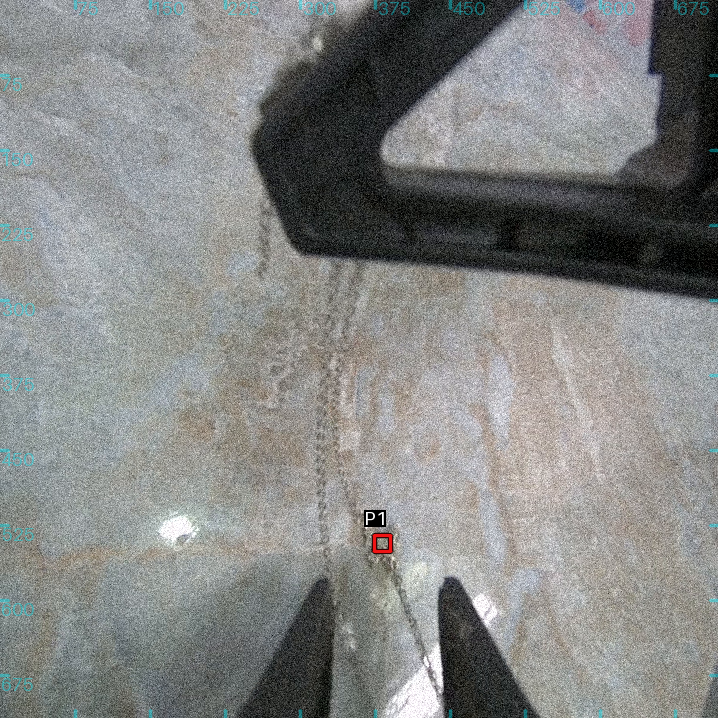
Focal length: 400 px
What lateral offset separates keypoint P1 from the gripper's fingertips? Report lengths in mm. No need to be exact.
Left 2 mm.
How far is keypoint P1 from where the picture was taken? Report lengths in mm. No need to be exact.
~121 mm.
